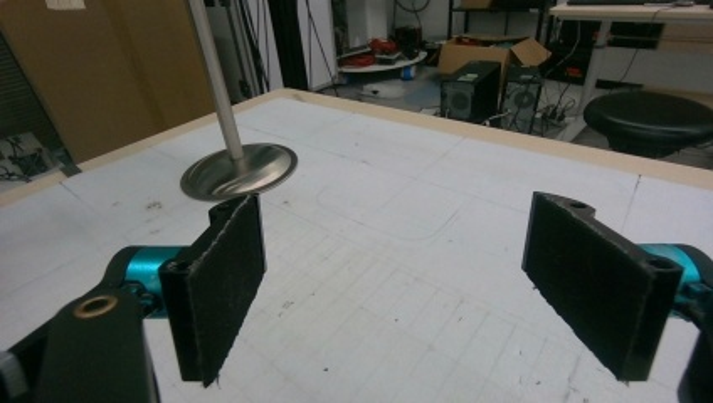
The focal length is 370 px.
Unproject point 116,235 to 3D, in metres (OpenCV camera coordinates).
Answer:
(-0.248, 0.036, 0.376)

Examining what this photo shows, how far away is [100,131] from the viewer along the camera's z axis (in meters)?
1.516

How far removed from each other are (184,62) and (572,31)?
2392 millimetres

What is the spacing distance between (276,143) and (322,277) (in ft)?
0.948

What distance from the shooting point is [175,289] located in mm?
66

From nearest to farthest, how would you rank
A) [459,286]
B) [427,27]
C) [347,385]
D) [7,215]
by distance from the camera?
1. [347,385]
2. [459,286]
3. [7,215]
4. [427,27]

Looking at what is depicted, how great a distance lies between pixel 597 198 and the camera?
35.7cm

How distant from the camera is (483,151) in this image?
45.9 centimetres

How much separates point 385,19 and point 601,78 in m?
2.024

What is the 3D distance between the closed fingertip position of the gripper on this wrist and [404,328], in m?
0.166

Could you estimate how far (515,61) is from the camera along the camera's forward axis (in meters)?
2.271

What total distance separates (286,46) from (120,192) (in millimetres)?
1088

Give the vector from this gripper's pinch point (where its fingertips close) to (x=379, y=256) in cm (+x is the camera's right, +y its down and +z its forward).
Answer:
(1.1, 4.1, 20.4)

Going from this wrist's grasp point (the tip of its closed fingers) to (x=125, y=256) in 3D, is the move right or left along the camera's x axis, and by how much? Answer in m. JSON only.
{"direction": "left", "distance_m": 0.059}

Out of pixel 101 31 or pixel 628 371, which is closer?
pixel 628 371

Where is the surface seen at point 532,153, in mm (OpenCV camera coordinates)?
(214, -58, 445)

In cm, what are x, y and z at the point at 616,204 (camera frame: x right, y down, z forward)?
(24.9, 0.3, 34.8)

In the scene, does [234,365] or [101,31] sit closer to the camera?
[234,365]

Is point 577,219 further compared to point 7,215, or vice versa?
point 7,215

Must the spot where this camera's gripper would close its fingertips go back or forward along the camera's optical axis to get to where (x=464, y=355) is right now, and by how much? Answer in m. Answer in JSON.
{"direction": "forward", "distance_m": 0.120}

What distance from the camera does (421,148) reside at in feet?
1.576

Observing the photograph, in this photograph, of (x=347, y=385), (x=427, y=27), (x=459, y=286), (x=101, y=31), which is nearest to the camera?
(x=347, y=385)

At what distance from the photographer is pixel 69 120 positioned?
4.692ft

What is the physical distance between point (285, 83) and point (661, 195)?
1.372 m

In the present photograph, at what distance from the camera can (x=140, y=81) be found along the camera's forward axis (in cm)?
157.4

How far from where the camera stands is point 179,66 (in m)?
1.680

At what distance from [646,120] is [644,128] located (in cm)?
4.0
